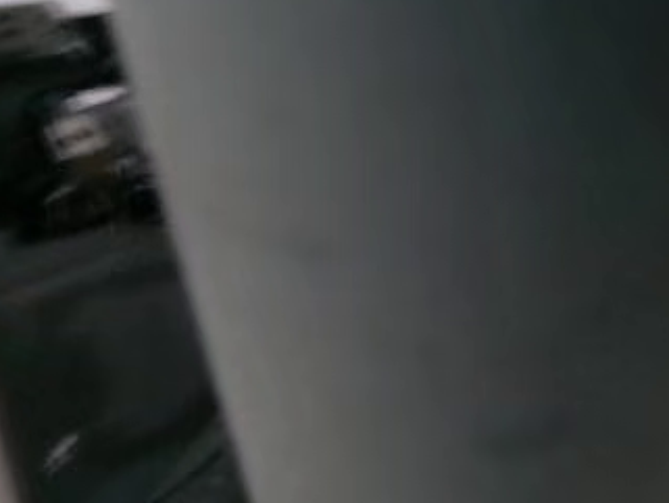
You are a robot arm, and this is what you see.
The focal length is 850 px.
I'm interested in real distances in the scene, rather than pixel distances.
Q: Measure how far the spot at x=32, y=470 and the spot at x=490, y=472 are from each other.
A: roughly 232 mm
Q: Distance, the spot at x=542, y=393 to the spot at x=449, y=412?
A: Around 6 mm.
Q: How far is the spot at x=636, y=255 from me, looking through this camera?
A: Estimated at 42 mm.
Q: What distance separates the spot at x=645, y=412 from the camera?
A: That's 47 mm.
